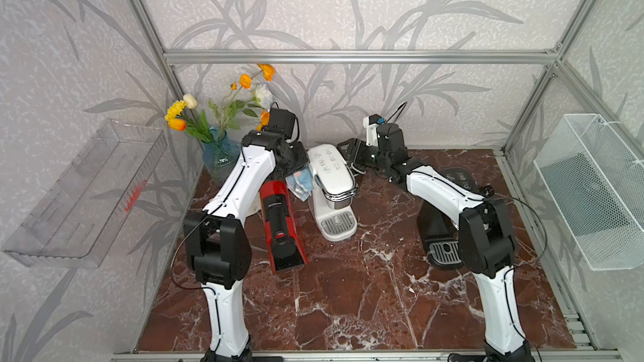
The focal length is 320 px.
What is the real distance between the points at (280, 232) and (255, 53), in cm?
56.4
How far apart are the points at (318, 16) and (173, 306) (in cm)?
90.0
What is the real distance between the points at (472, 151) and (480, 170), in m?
0.096
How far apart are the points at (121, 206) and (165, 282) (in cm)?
35.8
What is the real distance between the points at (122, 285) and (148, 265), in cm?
11.2
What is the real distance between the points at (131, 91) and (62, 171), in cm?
30.2
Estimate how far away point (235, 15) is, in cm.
88.6
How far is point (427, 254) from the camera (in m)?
0.944
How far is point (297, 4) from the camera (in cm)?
86.8
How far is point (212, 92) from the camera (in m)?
1.075
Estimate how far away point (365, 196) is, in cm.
109.7
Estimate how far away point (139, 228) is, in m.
0.889
